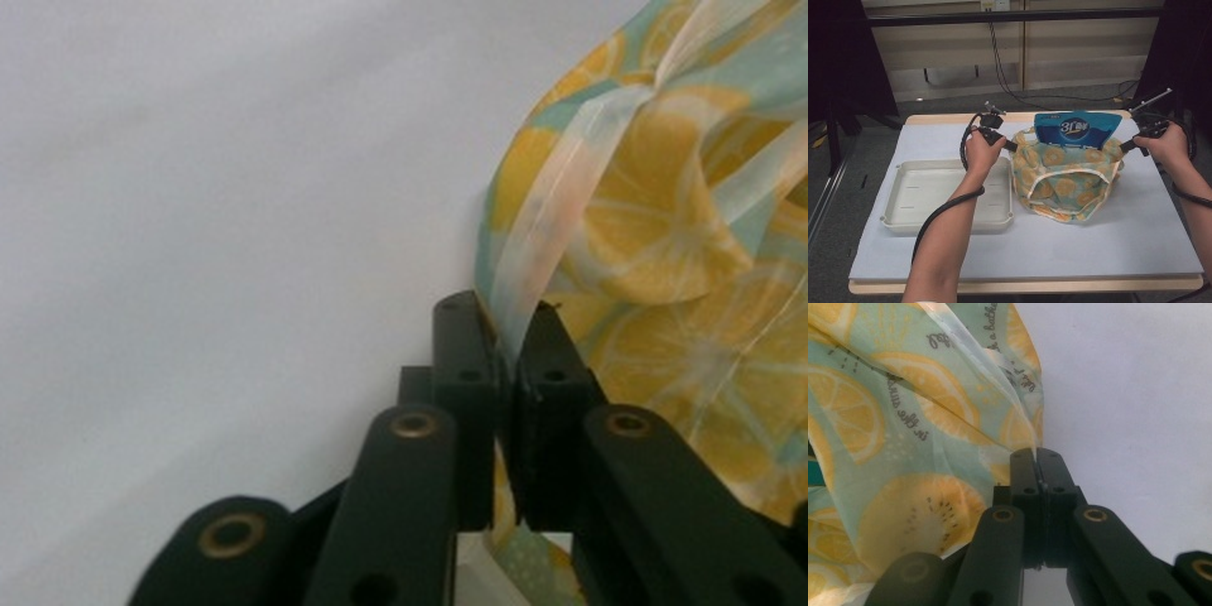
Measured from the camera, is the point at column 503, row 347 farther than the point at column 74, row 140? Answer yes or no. No
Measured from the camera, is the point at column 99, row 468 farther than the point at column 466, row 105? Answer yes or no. No
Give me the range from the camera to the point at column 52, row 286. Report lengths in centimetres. Depth: 14.6 centimetres.
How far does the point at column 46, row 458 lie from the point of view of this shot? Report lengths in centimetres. Close to 13.4 centimetres.
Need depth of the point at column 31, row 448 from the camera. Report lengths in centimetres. The depth is 13.3 centimetres.
